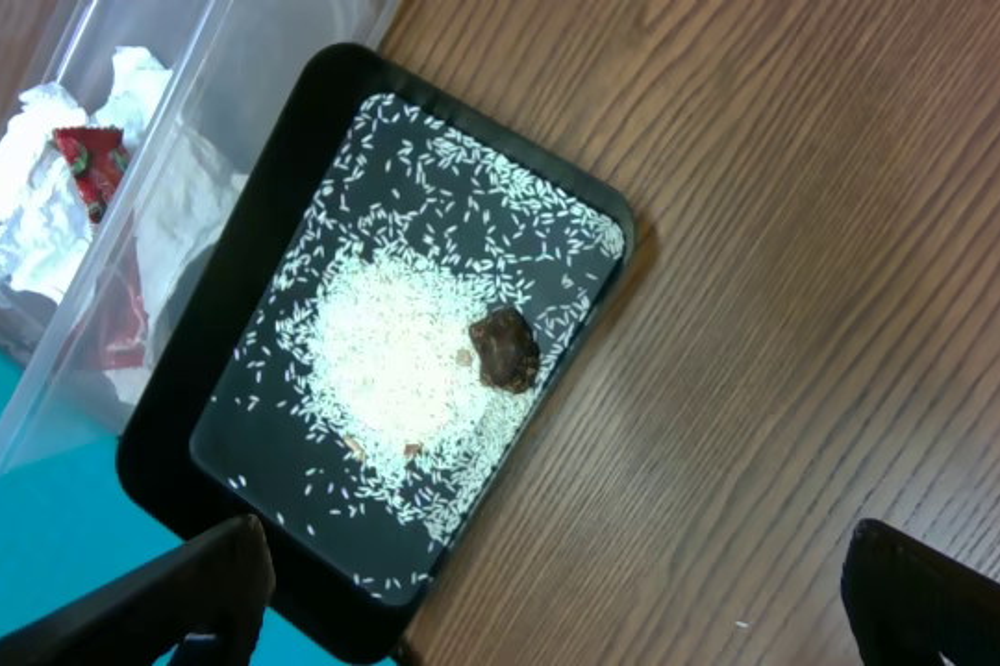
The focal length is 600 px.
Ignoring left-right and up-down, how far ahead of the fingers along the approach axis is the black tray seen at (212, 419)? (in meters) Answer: 0.229
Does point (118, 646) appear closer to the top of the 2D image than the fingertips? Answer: no
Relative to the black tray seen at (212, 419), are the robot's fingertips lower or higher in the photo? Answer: lower
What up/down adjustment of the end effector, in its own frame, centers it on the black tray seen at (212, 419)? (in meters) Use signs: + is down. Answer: 0.125
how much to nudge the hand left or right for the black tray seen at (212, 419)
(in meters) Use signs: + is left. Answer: 0.206
